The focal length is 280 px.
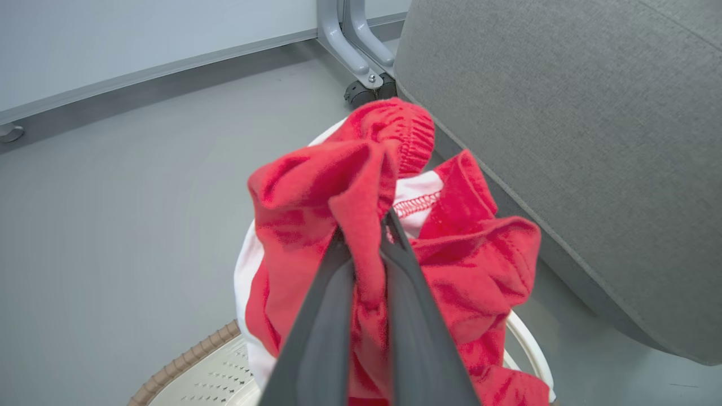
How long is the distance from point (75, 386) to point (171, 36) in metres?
0.50

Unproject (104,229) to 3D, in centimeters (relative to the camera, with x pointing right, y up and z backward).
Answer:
(-37.4, -5.2, -38.5)

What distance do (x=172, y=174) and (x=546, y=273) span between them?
620 mm

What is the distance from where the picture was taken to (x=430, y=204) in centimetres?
11.5

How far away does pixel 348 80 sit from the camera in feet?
2.02

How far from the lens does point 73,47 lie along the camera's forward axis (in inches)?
14.63

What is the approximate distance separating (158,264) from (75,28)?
35.2 centimetres

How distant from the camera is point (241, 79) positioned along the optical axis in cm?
58.6

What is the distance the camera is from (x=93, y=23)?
36.9 centimetres

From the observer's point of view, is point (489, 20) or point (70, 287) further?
point (70, 287)

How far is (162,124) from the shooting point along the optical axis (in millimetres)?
496

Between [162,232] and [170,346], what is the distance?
0.520 feet

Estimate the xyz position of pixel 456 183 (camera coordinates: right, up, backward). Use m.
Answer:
(0.038, 0.004, -0.111)

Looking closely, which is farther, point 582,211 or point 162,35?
point 162,35

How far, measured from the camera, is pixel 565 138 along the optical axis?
27.3 centimetres

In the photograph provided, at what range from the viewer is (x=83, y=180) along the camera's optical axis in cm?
42.0

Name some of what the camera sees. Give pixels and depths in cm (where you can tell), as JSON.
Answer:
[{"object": "basket", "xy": [195, 363], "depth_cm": 20.0}, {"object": "grey seat", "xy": [593, 141], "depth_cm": 25.4}, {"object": "red garment", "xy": [293, 209]}]
